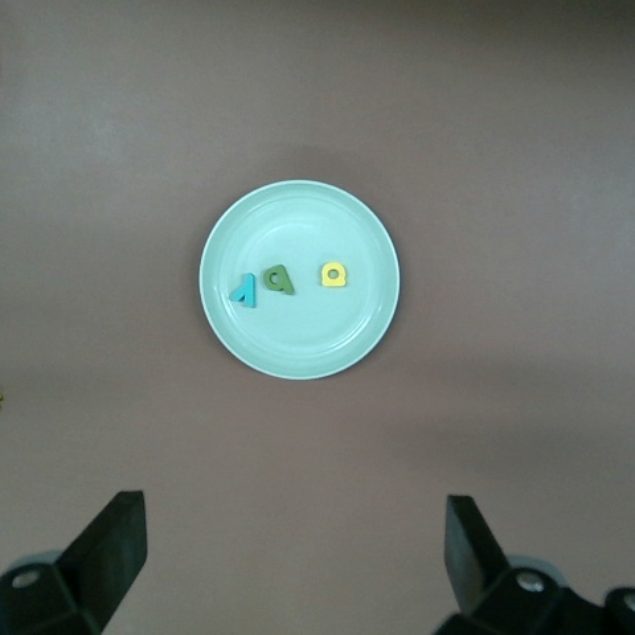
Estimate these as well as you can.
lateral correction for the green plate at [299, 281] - left
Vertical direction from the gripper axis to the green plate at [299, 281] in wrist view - up
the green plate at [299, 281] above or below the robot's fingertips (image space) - above
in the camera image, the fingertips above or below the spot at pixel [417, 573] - above
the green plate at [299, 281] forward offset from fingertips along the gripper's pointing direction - 37.4 centimeters
